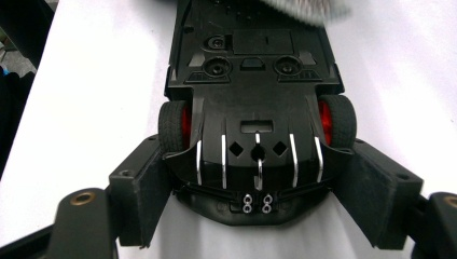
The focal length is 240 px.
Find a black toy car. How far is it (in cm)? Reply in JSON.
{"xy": [258, 125], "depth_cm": 7.1}
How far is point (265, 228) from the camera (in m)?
0.097
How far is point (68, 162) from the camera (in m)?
0.112
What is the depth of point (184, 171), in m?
0.072
